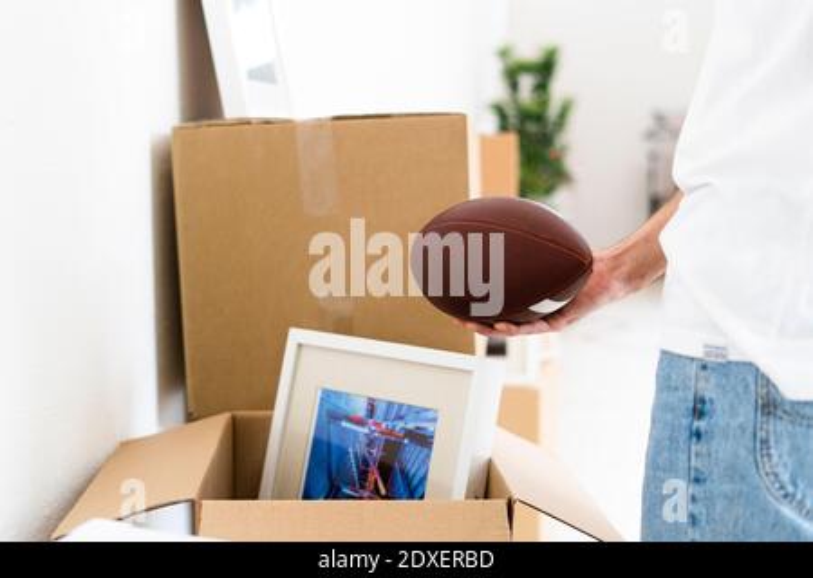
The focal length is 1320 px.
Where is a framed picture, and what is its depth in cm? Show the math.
Location: (380, 421)
Edges: (271, 425), (495, 419)
Span in the image = √((495 - 271)² + (425 - 419)²) = 224 px
Real span ≈ 32.1 cm
Depth = focal length × real span / span in the image = 1320 × 32.1 / 224 = 189.2 cm
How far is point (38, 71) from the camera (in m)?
1.622
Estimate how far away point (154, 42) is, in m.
2.033
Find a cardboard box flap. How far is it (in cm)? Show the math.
Location: (356, 522)
Edges: (201, 519), (508, 526)
Span in the image = √((508 - 201)² + (526 - 519)²) = 307 px
Real span ≈ 36.3 cm
Depth = focal length × real span / span in the image = 1320 × 36.3 / 307 = 156.1 cm
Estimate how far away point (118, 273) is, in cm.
187.2
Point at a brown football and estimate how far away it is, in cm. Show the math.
Location: (517, 268)
Edges: (411, 261), (591, 262)
Span in the image = √((591 - 411)² + (262 - 261)²) = 180 px
Real span ≈ 24.4 cm
Depth = focal length × real span / span in the image = 1320 × 24.4 / 180 = 178.9 cm
